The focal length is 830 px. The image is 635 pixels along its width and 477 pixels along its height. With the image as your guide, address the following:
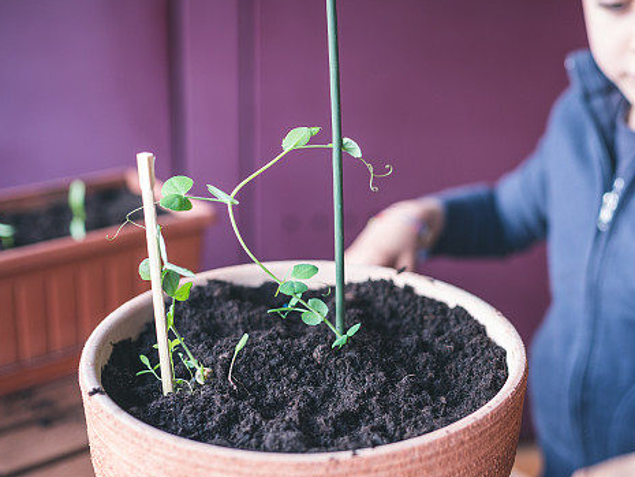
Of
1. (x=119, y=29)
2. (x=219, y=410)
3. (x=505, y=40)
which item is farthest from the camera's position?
(x=505, y=40)

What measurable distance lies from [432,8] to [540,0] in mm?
312

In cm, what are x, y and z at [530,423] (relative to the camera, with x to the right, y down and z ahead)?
(67, 58, 253)

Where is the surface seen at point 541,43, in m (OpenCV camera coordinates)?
(0.58, -0.51, 2.13)

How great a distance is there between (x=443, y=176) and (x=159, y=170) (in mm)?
724

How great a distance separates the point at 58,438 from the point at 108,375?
41 centimetres

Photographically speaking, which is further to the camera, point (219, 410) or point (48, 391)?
point (48, 391)

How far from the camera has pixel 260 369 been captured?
2.24ft

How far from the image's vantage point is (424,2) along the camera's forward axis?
1986 mm

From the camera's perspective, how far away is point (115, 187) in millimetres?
1478

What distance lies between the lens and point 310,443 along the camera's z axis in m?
0.59

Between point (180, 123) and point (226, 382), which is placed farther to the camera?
point (180, 123)

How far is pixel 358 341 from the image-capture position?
0.71m

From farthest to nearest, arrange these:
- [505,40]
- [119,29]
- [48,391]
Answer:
[505,40], [119,29], [48,391]

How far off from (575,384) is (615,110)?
403mm

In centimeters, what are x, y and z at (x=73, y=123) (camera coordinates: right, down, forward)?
(-49, -23, 176)

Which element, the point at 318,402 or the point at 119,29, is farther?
the point at 119,29

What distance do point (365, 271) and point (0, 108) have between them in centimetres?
110

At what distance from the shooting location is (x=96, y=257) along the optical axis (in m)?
1.18

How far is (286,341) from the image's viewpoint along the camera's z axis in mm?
714

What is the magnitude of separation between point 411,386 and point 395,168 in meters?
1.44

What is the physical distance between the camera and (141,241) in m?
1.22

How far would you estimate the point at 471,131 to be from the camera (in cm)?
214
